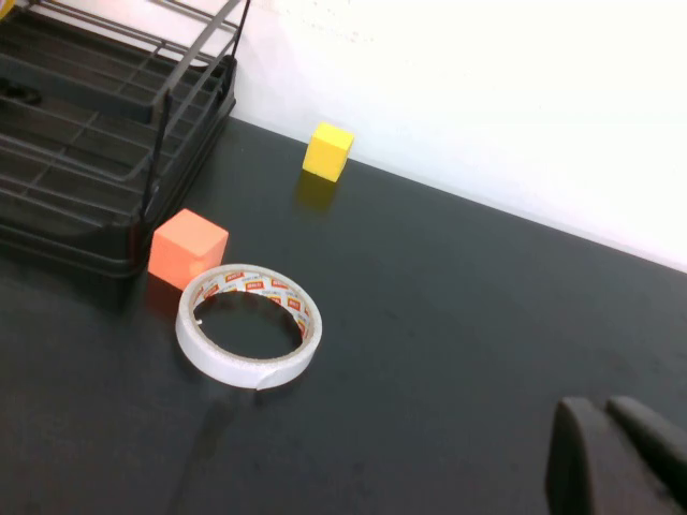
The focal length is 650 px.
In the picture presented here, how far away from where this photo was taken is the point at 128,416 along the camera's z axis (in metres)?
0.37

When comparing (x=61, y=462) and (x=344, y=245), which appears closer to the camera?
(x=61, y=462)

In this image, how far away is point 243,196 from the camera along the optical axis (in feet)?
1.83

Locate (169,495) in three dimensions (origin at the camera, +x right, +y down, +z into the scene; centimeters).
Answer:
(-9.0, 11.7, 34.3)

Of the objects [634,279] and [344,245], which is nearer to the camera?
[344,245]

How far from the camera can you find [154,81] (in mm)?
620

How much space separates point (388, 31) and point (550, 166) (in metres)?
0.21

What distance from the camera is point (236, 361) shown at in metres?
0.40

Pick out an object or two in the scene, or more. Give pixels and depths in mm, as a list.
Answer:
- rack [63, 215]: 435 mm

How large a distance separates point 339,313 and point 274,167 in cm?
18.4

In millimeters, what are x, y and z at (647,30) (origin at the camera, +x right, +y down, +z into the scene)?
(271, -214, 582)

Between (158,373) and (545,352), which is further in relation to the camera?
(545,352)

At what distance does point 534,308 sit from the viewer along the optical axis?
0.57 meters

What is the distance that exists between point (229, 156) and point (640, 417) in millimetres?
528

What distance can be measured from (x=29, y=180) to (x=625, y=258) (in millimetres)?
569

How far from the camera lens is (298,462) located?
38.2 cm

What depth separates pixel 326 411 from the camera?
41.6 cm

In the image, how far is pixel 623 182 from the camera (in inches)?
26.37
